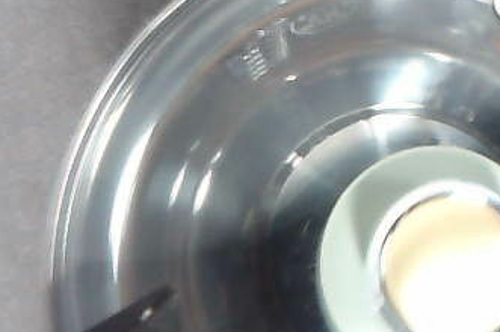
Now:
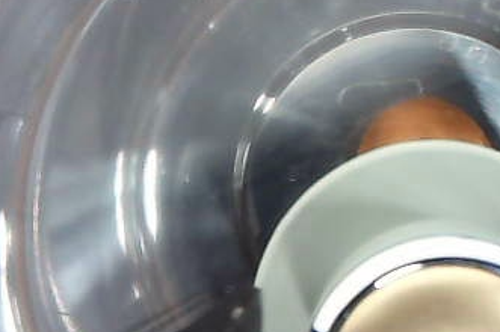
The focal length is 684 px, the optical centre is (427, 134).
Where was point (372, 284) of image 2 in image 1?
[416, 203]
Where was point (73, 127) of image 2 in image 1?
[172, 155]
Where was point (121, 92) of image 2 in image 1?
[204, 137]
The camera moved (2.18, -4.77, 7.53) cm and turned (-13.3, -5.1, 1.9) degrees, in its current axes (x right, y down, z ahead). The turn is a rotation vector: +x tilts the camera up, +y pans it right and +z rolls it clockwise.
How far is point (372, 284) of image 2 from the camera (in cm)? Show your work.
In image 1: (416, 203)
Lens distortion: small
Without the rotation = (416, 203) rotated by (13.3, 5.1, -1.9) degrees = (477, 43)
Parallax in y = 43 - 284 = -241 px
Pixels from centre = 43 - 134 = -91 px
Depth = (focal length * move down - pixels from centre * move ahead) / parallax = (684 * (-4.77) - (-91) * 7.53) / (-241) = (-3262.68 - (-685.23)) / (-241) = -2577.45 / (-241) = 10.7 cm
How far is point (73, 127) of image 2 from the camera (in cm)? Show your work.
In image 1: (172, 155)
Lens distortion: small
Without the rotation = (172, 155) rotated by (13.3, 5.1, -1.9) degrees = (234, 3)
Parallax in x = 234 - 73 = 161 px
Pixels from centre = 234 - 427 = -193 px
Depth = (focal length * move right - pixels from centre * move ahead) / parallax = (684 * 2.18 - (-193) * 7.53) / 161 = (1491.12 - (-1453.29)) / 161 = 2944.41 / 161 = 18.3 cm
